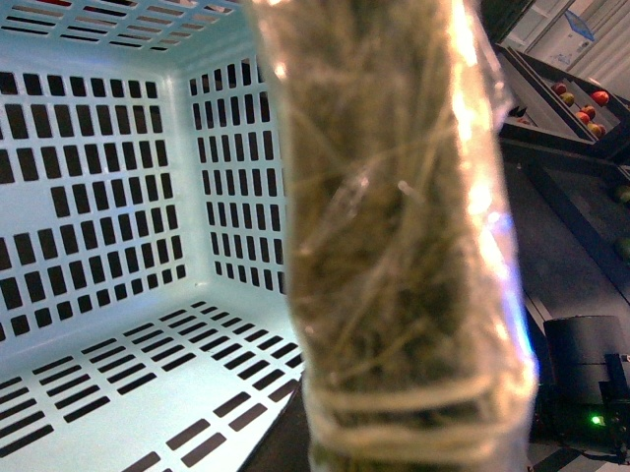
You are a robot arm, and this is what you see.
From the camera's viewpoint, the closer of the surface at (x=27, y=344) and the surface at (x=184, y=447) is the surface at (x=184, y=447).
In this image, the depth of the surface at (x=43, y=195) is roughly 27.7 cm.
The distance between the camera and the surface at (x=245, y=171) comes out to 32.7 cm.
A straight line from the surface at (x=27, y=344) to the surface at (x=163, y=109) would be 21.3 cm long.
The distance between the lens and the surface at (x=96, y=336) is 31.8 cm.
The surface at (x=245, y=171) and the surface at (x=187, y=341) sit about 14.6 cm from each other.
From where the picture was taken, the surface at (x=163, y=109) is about 33.5 cm away.
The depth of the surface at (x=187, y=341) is 31.2 cm.
